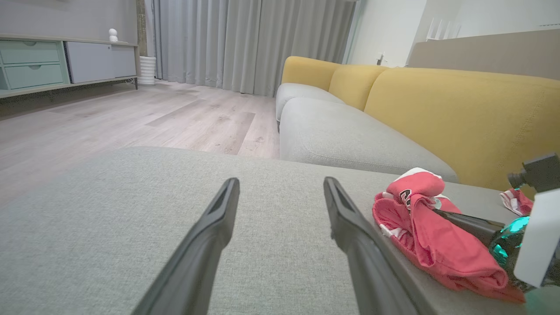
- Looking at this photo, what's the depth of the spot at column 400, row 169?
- roughly 64.1 centimetres
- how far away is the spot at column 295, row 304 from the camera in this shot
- roughly 18.0 centimetres
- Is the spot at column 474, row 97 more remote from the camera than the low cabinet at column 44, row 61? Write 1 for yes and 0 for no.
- 0
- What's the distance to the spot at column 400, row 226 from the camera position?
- roughly 25.7 centimetres
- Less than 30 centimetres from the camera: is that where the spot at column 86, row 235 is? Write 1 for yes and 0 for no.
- 1
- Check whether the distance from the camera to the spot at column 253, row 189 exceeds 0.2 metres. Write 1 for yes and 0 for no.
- 1
